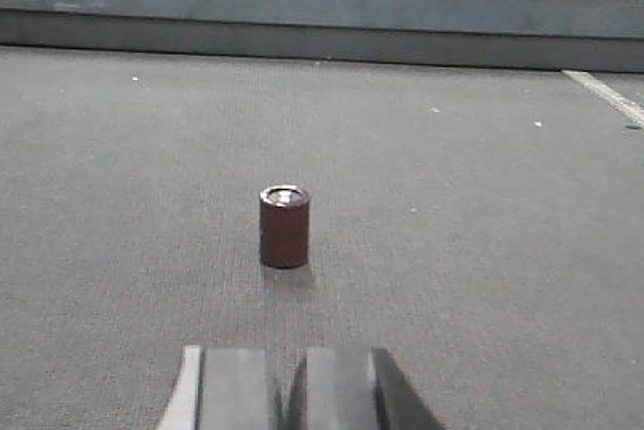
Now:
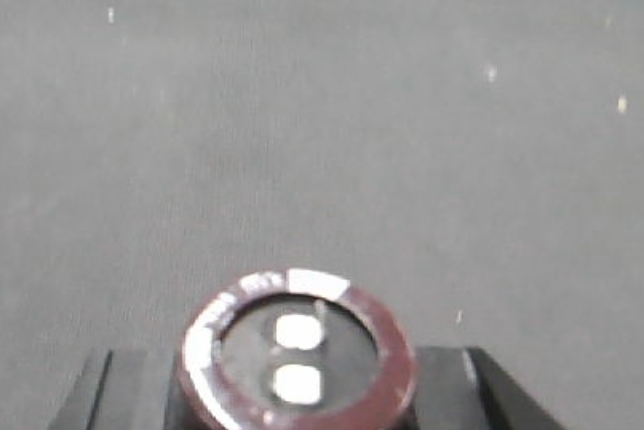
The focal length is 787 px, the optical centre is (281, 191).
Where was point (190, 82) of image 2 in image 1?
[198, 108]
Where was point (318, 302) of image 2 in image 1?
moved
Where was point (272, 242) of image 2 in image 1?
[265, 176]
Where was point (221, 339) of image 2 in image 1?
moved
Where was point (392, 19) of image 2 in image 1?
[356, 86]
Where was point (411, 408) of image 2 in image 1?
moved
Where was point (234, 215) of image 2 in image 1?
[234, 165]
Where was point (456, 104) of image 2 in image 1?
[408, 122]
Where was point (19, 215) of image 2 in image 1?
[65, 161]
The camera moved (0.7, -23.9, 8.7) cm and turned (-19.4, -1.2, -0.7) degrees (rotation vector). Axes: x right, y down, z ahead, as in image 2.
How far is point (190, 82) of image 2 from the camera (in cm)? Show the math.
Match in image 1: (198, 108)
Lens distortion: small
Without the rotation = (198, 108) rotated by (19.4, 1.2, 0.7) degrees = (210, -184)
Parallax in y = -184 - 82 = -266 px
Pixels from centre = -184 - 191 = -375 px
Depth = (focal length · move down - pixels from centre · move ahead) / parallax = (787 · (-23.9) - (-375) · 8.7) / (-266) = (-18809.3 - (-3262.5)) / (-266) = -15546.8 / (-266) = 58.4 cm
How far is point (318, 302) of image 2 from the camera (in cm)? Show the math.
Match in image 1: it moved, so can't triangulate
Depth ≈ 10.8 cm
